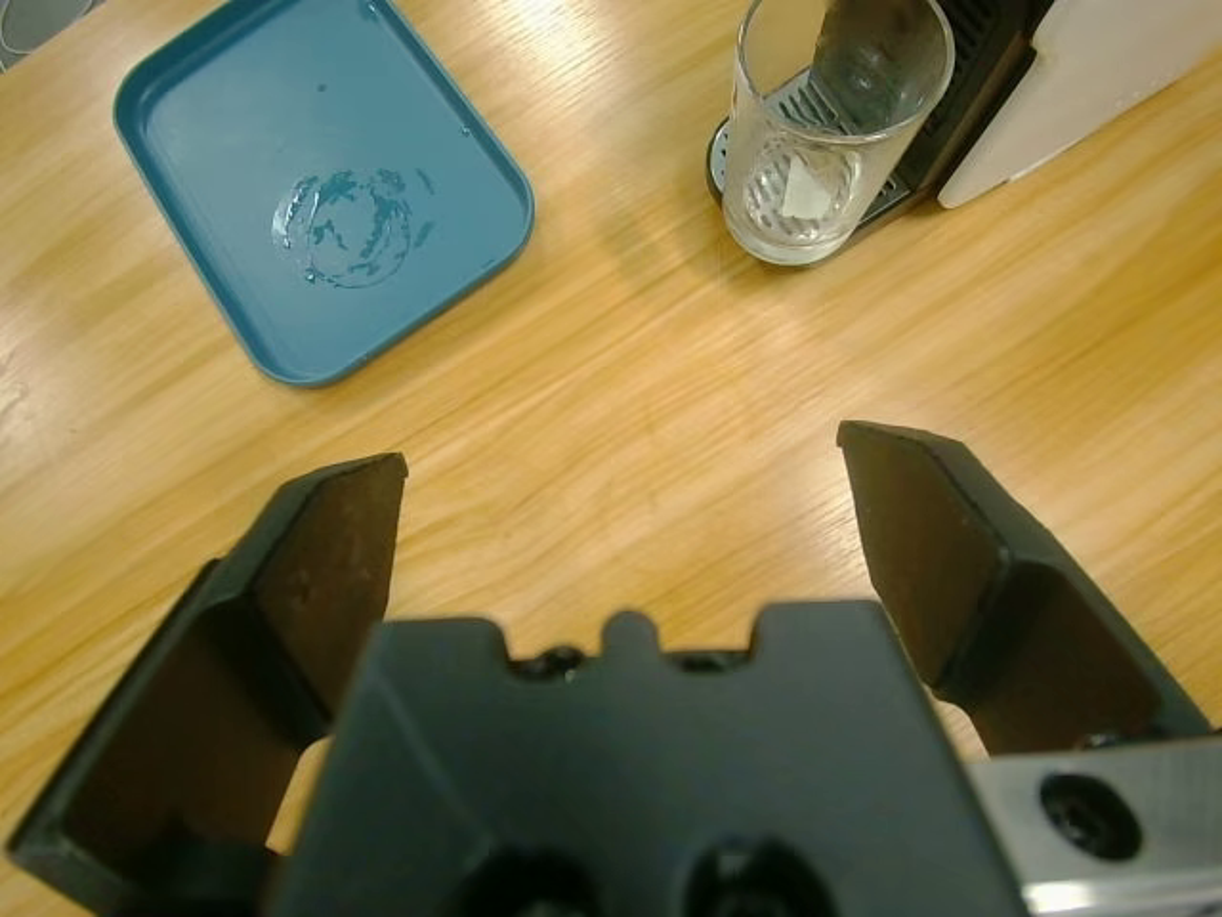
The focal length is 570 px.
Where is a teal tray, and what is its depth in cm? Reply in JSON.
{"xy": [212, 268], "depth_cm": 30.6}
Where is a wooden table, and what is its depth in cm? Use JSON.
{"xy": [631, 365], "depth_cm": 29.1}
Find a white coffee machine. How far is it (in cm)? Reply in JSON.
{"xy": [1089, 86], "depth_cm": 23.2}
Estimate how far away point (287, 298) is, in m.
0.303
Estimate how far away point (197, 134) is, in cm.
31.9
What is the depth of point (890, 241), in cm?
29.1
